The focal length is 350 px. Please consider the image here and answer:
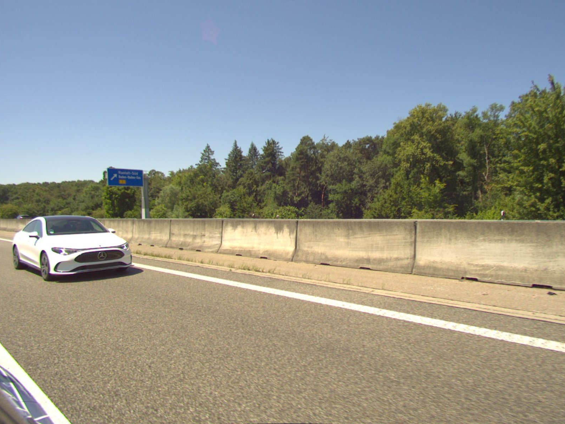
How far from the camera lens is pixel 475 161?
54.3 meters

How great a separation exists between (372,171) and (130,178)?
141 feet

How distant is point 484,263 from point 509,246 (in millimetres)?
539

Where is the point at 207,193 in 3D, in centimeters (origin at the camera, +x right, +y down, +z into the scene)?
(-1347, -321, 6352)

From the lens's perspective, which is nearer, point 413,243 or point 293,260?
point 413,243

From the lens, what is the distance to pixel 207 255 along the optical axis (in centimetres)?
1236

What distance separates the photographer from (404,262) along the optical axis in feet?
25.9

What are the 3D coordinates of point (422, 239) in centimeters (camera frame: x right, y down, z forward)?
(308, 58, 767)

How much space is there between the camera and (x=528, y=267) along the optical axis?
6.31 metres

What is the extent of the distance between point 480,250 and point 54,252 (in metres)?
11.7

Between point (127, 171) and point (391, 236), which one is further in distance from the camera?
point (127, 171)

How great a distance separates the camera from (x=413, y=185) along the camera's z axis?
126ft

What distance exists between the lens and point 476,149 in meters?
55.4

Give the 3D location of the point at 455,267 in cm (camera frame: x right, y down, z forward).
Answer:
(354, 110, 712)

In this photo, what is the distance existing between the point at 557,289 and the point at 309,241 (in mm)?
5559

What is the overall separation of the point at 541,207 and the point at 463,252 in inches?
800

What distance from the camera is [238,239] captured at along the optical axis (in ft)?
39.0

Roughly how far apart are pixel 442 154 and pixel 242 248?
184 feet

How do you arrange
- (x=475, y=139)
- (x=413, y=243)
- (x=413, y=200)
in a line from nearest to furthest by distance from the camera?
(x=413, y=243) → (x=413, y=200) → (x=475, y=139)

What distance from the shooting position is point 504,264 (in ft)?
21.6

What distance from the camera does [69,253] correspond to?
36.8 feet

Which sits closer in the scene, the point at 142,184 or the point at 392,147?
the point at 142,184

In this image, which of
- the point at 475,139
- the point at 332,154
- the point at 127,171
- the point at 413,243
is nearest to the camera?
the point at 413,243
